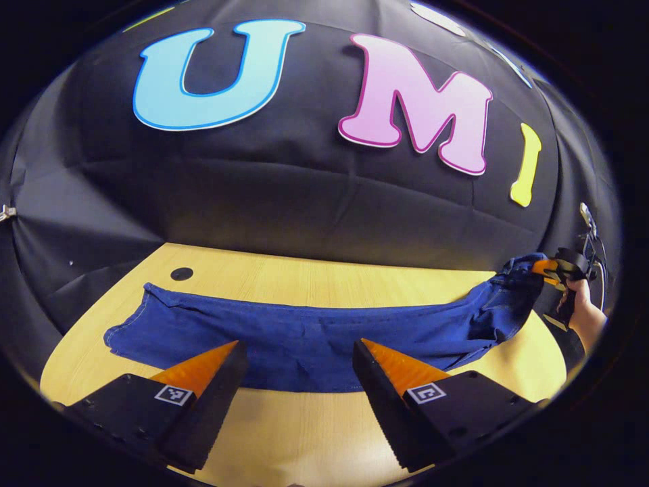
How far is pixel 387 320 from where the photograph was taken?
33.7cm

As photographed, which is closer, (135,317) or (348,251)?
(135,317)

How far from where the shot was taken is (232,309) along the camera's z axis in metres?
0.30

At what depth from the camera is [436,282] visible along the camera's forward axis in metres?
0.50

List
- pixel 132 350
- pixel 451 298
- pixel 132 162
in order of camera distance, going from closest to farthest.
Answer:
pixel 132 350 → pixel 132 162 → pixel 451 298

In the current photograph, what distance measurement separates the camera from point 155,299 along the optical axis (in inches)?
11.13

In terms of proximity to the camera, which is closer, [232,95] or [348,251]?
[232,95]

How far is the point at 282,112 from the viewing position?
0.889 feet

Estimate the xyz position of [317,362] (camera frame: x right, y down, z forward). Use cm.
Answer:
(-0.5, 18.6, 25.8)

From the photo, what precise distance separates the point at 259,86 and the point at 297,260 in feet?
1.34

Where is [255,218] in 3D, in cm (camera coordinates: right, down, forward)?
(-13.2, -5.5, 40.1)

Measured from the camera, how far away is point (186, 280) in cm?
36.2

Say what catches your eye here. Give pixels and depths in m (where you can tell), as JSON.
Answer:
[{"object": "wooden table", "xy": [306, 433]}, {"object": "jeans", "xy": [306, 331], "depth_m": 0.301}]

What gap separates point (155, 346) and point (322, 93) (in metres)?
0.50

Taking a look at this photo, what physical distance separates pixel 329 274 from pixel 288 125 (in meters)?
0.34

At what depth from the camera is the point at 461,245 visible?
1.575 feet

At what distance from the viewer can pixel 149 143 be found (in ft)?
0.82

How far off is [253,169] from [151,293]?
0.31 metres
